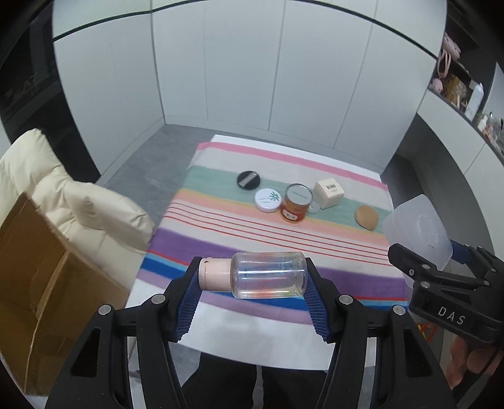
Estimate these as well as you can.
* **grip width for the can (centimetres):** 5.2
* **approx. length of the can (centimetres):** 7.8
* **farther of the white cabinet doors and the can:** white cabinet doors
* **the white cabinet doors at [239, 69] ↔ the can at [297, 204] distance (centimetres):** 106.9
